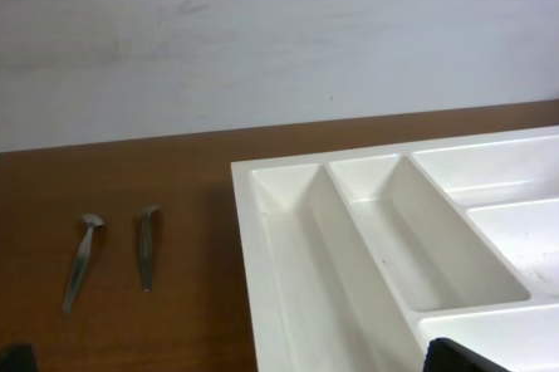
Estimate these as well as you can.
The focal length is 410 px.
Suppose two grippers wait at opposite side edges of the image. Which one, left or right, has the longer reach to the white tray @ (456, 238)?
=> left
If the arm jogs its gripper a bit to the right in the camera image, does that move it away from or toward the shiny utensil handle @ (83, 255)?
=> away from
